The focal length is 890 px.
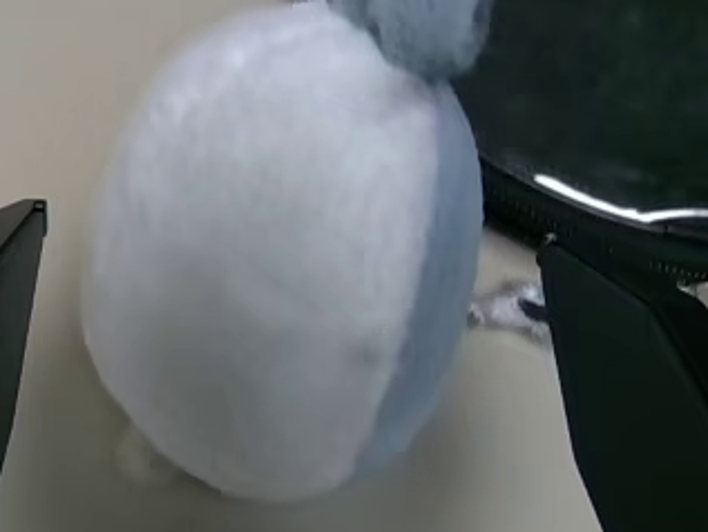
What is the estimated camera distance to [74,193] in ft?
0.670

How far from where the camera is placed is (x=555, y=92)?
218mm

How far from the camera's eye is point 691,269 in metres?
0.204

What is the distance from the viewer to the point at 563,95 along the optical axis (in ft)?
0.715

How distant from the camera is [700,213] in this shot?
0.207 meters

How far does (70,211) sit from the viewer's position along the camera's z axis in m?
0.203

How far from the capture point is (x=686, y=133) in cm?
21.4

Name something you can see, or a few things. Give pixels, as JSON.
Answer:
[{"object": "pouch", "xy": [289, 258]}]

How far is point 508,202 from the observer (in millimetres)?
207
